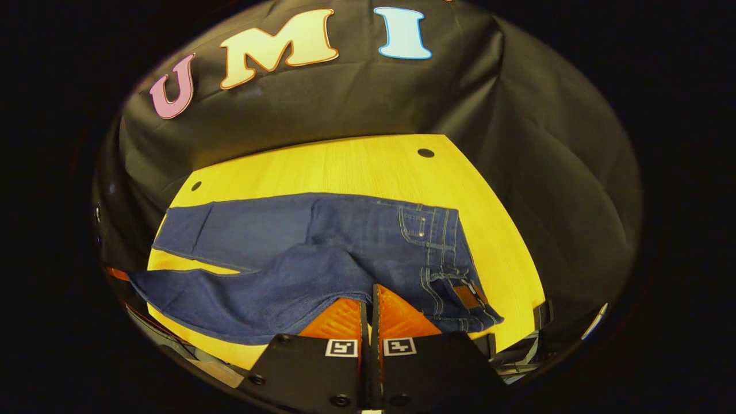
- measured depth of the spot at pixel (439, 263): 28.2 cm
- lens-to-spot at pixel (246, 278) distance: 25.8 cm
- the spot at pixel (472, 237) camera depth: 34.0 cm
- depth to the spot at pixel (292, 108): 45.3 cm
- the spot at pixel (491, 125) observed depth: 59.5 cm
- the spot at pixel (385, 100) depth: 48.7 cm
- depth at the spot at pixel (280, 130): 51.6 cm
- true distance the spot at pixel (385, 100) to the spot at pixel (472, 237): 51.1 cm
